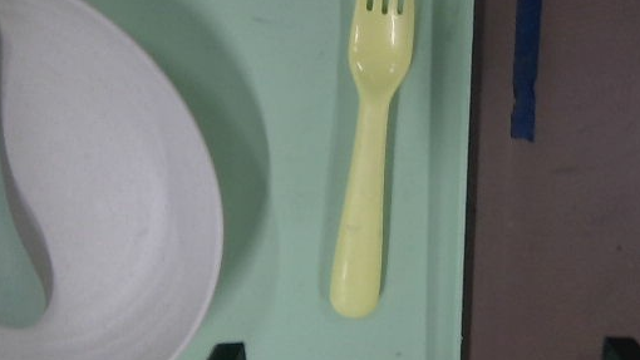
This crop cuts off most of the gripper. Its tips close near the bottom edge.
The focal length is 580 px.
Input: Relative to my gripper, is the spoon at pixel <8, 287> on the left or the right? Tell me briefly.
Output: It's left for the spoon at pixel <8, 287>.
Input: Depth of the spoon at pixel <8, 287> from the viewer (millimetres)? Tell me briefly.
Output: Somewhere near 256 mm.
Input: Which one's closer to the fingers, the fork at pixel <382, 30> or the plate at pixel <112, 178>? Tell me briefly.
Output: the fork
